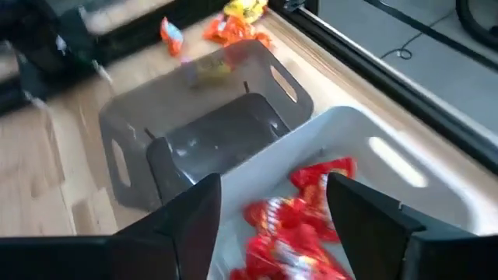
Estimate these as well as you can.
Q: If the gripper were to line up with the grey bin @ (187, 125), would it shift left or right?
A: Left
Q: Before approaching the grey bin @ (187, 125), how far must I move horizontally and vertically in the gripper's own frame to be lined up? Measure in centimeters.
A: Left 10.0 centimeters and down 4.6 centimeters
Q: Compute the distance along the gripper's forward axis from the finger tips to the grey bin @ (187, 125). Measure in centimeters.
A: 23.2 centimeters
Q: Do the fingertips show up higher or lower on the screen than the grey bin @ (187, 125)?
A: Lower
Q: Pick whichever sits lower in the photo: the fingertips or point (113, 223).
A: Point (113, 223)
